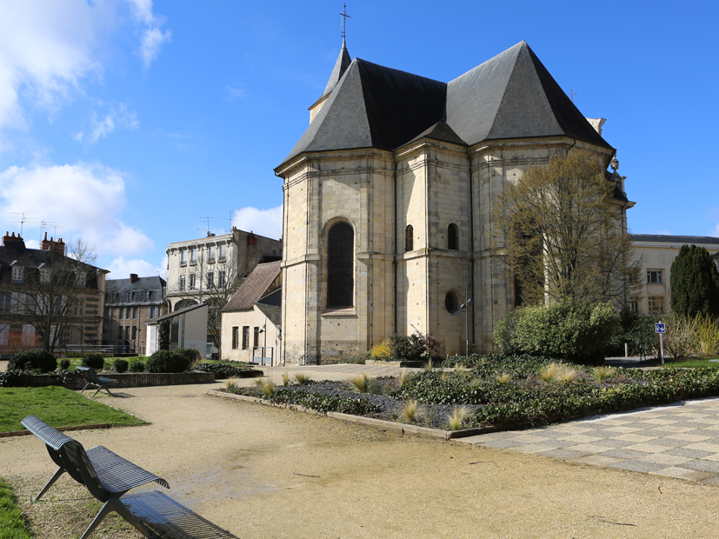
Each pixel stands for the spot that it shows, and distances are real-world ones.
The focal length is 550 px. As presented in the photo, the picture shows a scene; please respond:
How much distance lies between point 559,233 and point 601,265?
6.88ft

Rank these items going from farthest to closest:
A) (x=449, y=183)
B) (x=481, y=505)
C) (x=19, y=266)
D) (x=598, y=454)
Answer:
(x=19, y=266)
(x=449, y=183)
(x=598, y=454)
(x=481, y=505)

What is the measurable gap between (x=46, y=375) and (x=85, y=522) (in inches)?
503

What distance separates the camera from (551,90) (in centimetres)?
2656

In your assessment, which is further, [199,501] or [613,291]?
[613,291]

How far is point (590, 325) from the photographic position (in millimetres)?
17282

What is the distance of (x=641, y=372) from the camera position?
1399cm

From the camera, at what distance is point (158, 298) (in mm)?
61494

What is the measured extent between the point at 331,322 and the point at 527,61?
16.0 m

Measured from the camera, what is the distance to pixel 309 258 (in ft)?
85.9

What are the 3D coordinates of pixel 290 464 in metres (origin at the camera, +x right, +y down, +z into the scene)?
(-0.77, 2.20, 6.16)

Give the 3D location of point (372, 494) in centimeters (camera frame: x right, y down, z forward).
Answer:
(12, 202, 490)

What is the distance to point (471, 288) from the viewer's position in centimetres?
2527

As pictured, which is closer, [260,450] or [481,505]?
[481,505]

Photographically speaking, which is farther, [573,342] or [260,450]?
[573,342]

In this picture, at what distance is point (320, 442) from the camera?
759cm

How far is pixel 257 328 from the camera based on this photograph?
33.2 meters

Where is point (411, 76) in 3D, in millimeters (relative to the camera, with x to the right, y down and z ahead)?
(3031, -11164, 31562)

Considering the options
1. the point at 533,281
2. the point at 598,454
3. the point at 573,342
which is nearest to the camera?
the point at 598,454

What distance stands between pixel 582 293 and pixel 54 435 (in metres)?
19.4

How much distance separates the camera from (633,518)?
4.10 m

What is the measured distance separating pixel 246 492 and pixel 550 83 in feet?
88.5

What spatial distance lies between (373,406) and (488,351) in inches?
592
